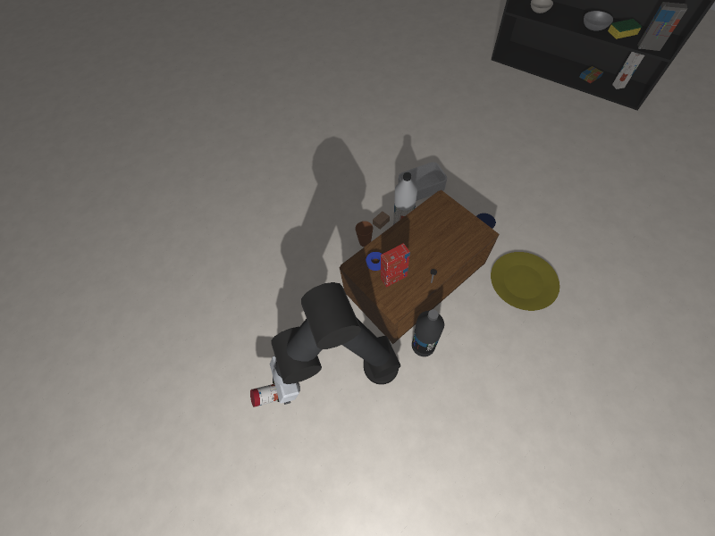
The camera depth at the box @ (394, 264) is 115 cm.
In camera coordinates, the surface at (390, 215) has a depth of 167 cm.
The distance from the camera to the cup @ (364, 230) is 158 cm.
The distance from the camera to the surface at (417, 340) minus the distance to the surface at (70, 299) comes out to -32 cm.
